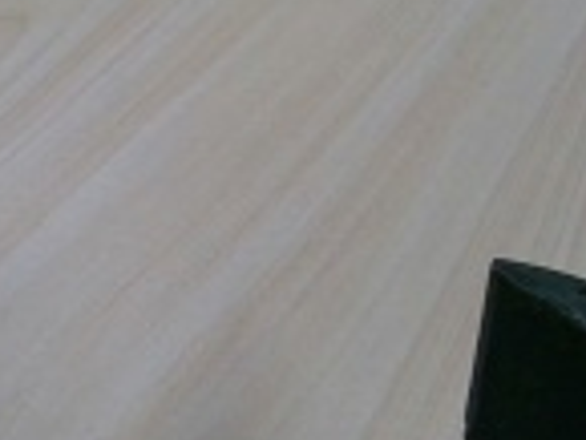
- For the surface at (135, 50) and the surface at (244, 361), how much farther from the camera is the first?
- 5.4 cm
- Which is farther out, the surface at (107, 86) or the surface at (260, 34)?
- the surface at (260, 34)
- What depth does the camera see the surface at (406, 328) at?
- 20.8 cm
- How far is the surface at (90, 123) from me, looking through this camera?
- 21.8 cm
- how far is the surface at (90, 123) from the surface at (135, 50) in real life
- 3.3 cm
